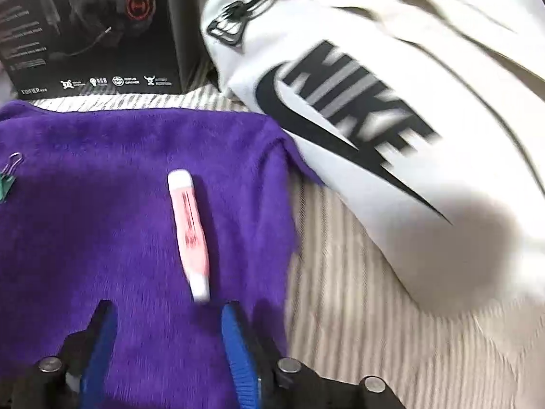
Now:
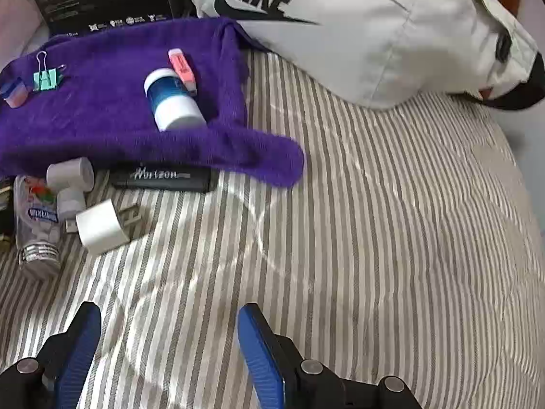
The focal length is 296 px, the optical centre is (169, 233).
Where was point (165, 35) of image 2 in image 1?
[166, 134]
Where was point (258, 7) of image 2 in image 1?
[341, 132]
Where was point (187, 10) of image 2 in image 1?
[203, 69]
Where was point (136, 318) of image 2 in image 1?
out of view
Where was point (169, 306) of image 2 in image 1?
out of view
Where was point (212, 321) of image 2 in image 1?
out of view
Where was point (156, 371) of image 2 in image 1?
out of view
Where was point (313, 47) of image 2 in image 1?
[414, 239]
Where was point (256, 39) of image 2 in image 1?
[318, 172]
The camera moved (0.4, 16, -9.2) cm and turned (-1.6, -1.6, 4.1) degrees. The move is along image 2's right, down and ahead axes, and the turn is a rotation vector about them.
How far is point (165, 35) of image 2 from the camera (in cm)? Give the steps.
Same point in image 1: (166, 134)
Lens distortion: too large to triangulate
Estimated depth ~ 29.7 cm
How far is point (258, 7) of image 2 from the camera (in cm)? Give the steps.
Same point in image 1: (341, 132)
Lens distortion: too large to triangulate
Estimated depth ~ 22.2 cm
